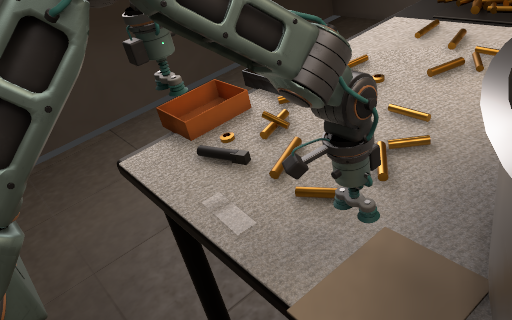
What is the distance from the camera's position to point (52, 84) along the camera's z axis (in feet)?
1.192

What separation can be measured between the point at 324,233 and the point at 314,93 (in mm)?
321

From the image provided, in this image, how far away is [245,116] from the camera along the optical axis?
115.5 centimetres

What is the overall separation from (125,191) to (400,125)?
1733 mm

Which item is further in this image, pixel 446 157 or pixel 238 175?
pixel 238 175

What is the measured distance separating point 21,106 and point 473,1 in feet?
4.981

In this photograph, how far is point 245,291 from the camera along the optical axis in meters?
1.604

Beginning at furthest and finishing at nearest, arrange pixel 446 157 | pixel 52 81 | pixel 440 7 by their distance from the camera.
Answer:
pixel 440 7 > pixel 446 157 > pixel 52 81

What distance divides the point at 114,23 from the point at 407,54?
2.271m

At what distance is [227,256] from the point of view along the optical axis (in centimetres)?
75.4

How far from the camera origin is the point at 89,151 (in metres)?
2.838

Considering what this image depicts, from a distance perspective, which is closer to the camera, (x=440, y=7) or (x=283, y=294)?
(x=283, y=294)

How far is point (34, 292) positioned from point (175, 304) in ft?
3.505

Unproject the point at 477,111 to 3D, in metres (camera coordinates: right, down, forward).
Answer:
(0.477, -0.104, 0.943)

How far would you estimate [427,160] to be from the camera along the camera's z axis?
0.838 m

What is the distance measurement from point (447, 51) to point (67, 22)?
1.128 meters

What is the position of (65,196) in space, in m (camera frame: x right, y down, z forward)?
(-1.057, 0.203, 2.431)

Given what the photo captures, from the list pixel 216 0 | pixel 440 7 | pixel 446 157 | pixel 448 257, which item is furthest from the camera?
pixel 440 7

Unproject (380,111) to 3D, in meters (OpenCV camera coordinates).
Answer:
(0.293, -0.114, 1.030)

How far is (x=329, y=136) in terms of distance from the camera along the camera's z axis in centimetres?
60.8

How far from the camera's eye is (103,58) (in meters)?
2.983

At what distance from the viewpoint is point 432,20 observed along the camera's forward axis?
1.457 m

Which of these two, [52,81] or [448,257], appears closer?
[52,81]
